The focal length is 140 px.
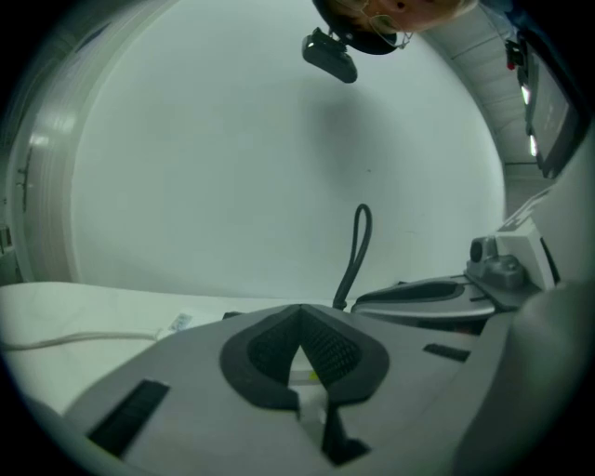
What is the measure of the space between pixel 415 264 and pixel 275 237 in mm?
285

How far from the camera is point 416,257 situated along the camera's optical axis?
0.24 meters

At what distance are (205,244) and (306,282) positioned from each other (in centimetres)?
17.6

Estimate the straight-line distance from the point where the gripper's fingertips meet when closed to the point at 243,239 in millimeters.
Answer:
137

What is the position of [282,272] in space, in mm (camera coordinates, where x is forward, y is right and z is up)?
(225, -26, -58)

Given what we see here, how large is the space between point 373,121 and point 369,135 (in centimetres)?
2.9

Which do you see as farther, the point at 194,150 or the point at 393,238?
the point at 393,238

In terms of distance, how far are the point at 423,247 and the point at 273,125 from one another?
0.34m

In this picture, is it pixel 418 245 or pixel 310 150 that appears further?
pixel 418 245

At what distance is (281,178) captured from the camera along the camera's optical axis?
178 millimetres

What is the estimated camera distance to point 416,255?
0.24 meters

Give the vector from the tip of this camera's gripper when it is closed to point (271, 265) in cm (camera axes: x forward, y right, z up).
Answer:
(10.9, -5.1, 0.9)

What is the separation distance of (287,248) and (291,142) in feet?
0.49

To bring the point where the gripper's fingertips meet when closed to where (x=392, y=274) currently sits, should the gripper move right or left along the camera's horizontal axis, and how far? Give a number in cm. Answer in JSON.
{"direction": "right", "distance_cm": 18.0}

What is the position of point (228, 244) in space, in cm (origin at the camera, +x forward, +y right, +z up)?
(20.2, -10.7, -1.0)

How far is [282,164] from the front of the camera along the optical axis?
0.17 m

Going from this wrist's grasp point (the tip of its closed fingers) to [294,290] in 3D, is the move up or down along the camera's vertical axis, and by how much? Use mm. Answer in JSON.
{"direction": "down", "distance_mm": 40}

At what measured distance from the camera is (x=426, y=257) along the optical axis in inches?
9.50

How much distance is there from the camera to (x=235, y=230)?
0.642 ft

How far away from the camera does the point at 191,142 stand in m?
0.14

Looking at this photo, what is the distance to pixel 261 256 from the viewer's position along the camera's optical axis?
0.21 metres

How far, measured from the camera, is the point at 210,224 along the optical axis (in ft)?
0.62

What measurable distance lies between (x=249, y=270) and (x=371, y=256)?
0.680 ft

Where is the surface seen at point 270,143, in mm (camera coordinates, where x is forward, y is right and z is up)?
(161, -36, 122)
